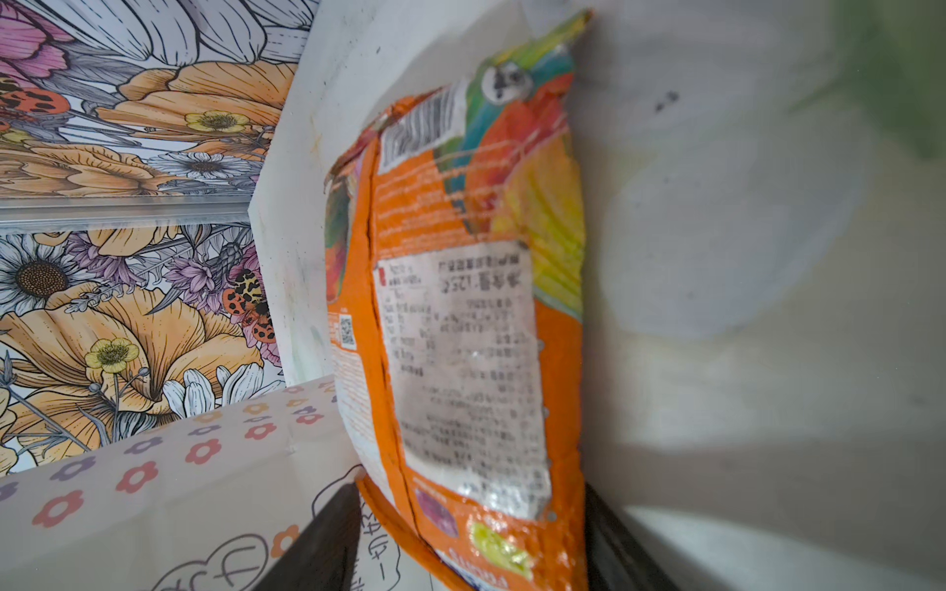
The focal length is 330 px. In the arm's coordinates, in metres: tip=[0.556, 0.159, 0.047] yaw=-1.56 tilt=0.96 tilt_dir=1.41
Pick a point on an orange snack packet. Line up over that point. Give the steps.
Orange snack packet: pixel (455, 222)
Spot straight below the gripper: (459, 503)
Error right in the image ≈ -0.003 m
Error up in the image ≈ 0.072 m
Image right, in the arm's axes = (cos(yaw), sin(yaw)) = (cos(-1.56), sin(-1.56)) = (0.011, -1.000)
Image up, in the arm's axes = (-sin(yaw), cos(yaw)) = (1.000, 0.011)
Move = error right * image right + error up * image up = -0.003 * (0.011, -1.000) + 0.072 * (1.000, 0.011) = (0.072, 0.004) m
New position = tip + move = (0.556, 0.159) + (0.072, 0.004) = (0.628, 0.163) m
Length of the move = sqrt(0.072^2 + 0.004^2) = 0.072 m
Lined up already (within 0.02 m)? 0.072 >= 0.02, so no
